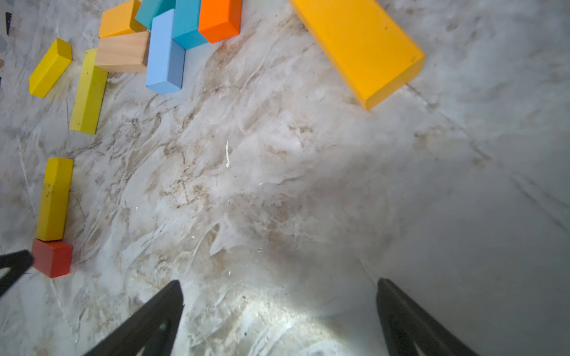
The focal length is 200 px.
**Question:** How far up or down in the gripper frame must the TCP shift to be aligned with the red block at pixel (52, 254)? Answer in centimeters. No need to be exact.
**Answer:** down: 7

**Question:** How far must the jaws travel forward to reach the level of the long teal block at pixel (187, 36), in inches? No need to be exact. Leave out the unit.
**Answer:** 5

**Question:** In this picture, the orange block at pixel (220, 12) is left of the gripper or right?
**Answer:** left

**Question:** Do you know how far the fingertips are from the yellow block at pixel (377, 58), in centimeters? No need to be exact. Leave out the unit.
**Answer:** 11

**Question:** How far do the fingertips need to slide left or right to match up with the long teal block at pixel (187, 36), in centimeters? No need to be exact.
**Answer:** left: 8

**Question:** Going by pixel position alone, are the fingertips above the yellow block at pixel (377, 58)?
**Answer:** no

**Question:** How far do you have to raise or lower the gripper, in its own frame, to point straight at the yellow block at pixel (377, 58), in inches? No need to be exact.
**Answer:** up: 4

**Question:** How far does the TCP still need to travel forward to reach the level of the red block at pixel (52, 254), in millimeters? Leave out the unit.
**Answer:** 90

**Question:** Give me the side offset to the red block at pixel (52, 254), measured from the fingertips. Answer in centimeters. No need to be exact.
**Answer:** left: 24

